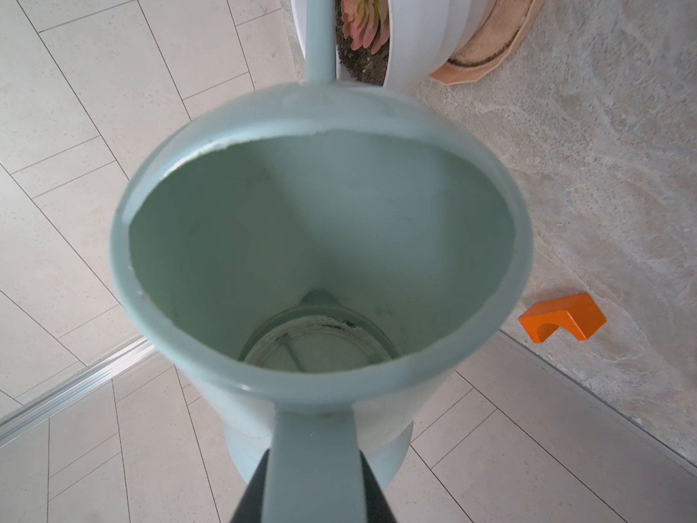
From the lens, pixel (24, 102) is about 15.7 in away.
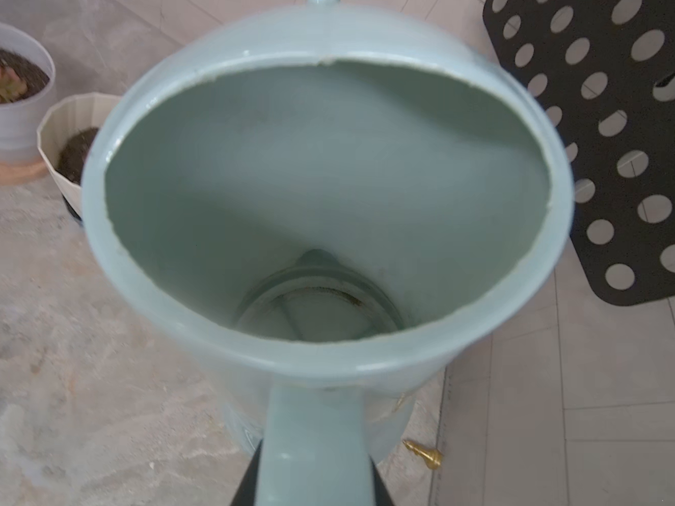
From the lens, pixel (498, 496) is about 19.8 in away.
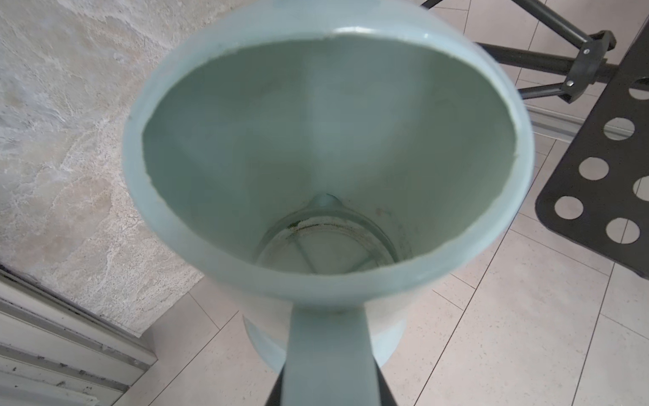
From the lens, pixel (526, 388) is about 12.8 in away.
